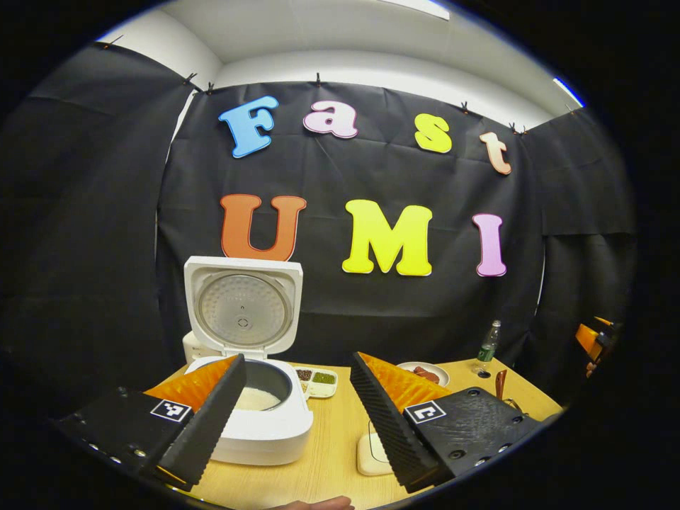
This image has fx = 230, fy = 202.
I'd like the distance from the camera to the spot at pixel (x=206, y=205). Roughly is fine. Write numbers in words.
sixty-eight centimetres

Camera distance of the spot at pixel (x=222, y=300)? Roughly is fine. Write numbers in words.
thirty-seven centimetres

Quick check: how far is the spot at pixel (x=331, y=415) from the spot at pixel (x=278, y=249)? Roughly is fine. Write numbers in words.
fifty-nine centimetres

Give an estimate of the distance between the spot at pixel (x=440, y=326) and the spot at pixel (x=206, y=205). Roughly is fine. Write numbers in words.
one hundred one centimetres

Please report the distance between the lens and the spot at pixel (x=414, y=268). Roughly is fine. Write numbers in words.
seventy-eight centimetres

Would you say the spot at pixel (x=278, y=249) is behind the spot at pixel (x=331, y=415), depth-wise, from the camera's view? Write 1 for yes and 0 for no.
1

